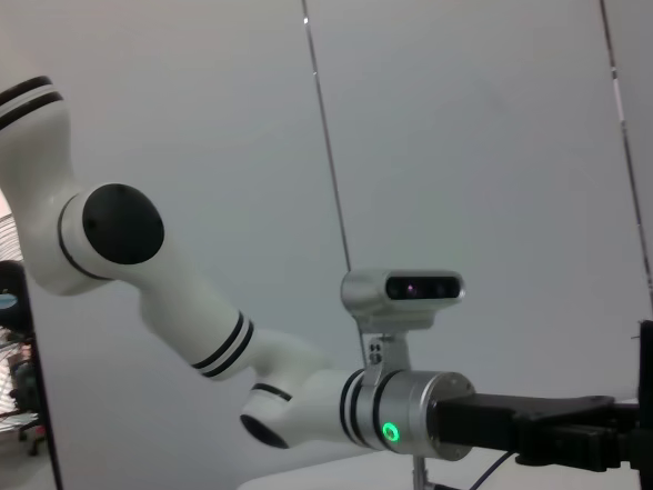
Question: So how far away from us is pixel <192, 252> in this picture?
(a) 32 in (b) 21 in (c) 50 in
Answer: a

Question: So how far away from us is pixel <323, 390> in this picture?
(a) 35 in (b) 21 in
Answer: b

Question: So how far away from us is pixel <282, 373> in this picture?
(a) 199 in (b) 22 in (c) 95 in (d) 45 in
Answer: b

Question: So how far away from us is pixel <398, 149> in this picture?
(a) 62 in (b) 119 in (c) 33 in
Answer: c

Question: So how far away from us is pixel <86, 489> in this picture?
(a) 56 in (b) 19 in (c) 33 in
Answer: c

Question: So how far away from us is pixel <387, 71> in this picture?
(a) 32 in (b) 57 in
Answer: a

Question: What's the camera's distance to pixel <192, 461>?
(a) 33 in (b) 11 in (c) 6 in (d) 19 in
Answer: a

